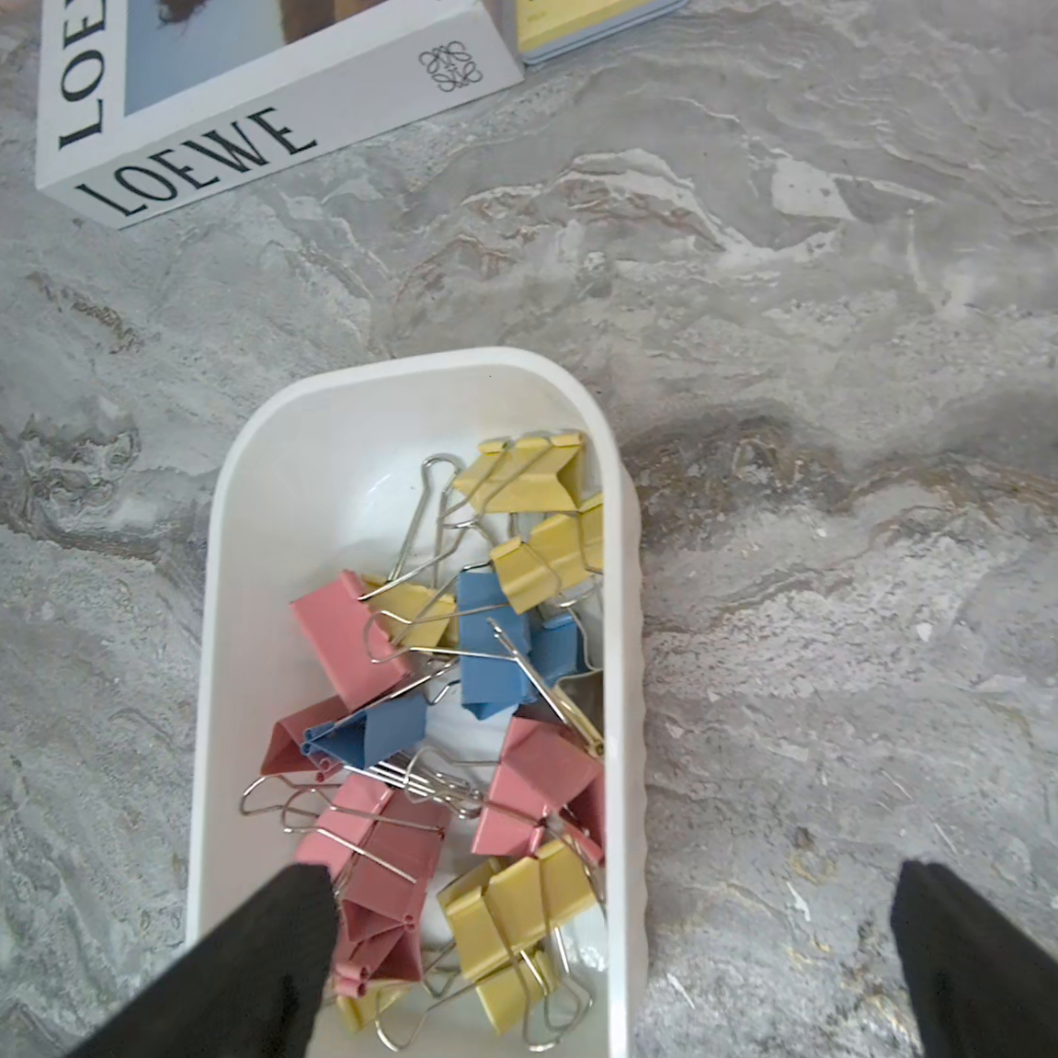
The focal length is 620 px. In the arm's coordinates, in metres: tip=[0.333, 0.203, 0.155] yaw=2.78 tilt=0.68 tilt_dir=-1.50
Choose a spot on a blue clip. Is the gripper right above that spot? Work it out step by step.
Blue clip: at (492, 679)
Spot straight below the gripper: (747, 746)
Gap right in the image ≈ -0.088 m
Gap up in the image ≈ 0.022 m
Image right, in the arm's axes = (cos(yaw), sin(yaw)) = (cos(2.78), sin(2.78)) = (-0.935, 0.354)
Image up, in the arm's axes = (-sin(yaw), cos(yaw)) = (-0.354, -0.935)
Move = gap right × image right + gap up × image up = -0.088 × (-0.935, 0.354) + 0.022 × (-0.354, -0.935) = (0.074, -0.052) m
New position = tip + move = (0.333, 0.203) + (0.074, -0.052) = (0.407, 0.151) m
Length of the move = √(0.074² + (-0.052)²) = 0.090 m
Lined up (within 0.02 m)? 0.090 ≥ 0.02, so no
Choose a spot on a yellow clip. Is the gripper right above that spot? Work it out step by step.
Yellow clip: at (529, 480)
Spot straight below the gripper: (747, 746)
Gap right in the image ≈ -0.077 m
Gap up in the image ≈ 0.093 m
Image right, in the arm's axes = (cos(yaw), sin(yaw)) = (cos(2.78), sin(2.78)) = (-0.935, 0.354)
Image up, in the arm's axes = (-sin(yaw), cos(yaw)) = (-0.354, -0.935)
Move = gap right × image right + gap up × image up = -0.077 × (-0.935, 0.354) + 0.093 × (-0.354, -0.935) = (0.039, -0.114) m
New position = tip + move = (0.333, 0.203) + (0.039, -0.114) = (0.372, 0.089) m
Length of the move = √(0.039² + (-0.114)²) = 0.120 m
Lined up (within 0.02 m)? 0.120 ≥ 0.02, so no
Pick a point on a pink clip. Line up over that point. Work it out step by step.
Pink clip: at (345, 633)
Spot straight below the gripper: (747, 746)
Gap right in the image ≈ -0.157 m
Gap up in the image ≈ 0.038 m
Image right, in the arm's axes = (cos(yaw), sin(yaw)) = (cos(2.78), sin(2.78)) = (-0.935, 0.354)
Image up, in the arm's axes = (-sin(yaw), cos(yaw)) = (-0.354, -0.935)
Move = gap right × image right + gap up × image up = -0.157 × (-0.935, 0.354) + 0.038 × (-0.354, -0.935) = (0.133, -0.091) m
New position = tip + move = (0.333, 0.203) + (0.133, -0.091) = (0.466, 0.112) m
Length of the move = √(0.133² + (-0.091)²) = 0.161 m
Lined up before the move (within 0.02 m)? 0.161 ≥ 0.02, so no
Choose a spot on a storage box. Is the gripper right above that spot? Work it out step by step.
Storage box: at (191, 94)
Spot straight below the gripper: (747, 746)
Gap right in the image ≈ -0.255 m
Gap up in the image ≈ 0.282 m
Image right, in the arm's axes = (cos(yaw), sin(yaw)) = (cos(2.78), sin(2.78)) = (-0.935, 0.354)
Image up, in the arm's axes = (-sin(yaw), cos(yaw)) = (-0.354, -0.935)
Move = gap right × image right + gap up × image up = -0.255 × (-0.935, 0.354) + 0.282 × (-0.354, -0.935) = (0.139, -0.354) m
New position = tip + move = (0.333, 0.203) + (0.139, -0.354) = (0.472, -0.151) m
Length of the move = √(0.139² + (-0.354)²) = 0.380 m
Lined up (within 0.02 m)? 0.380 ≥ 0.02, so no
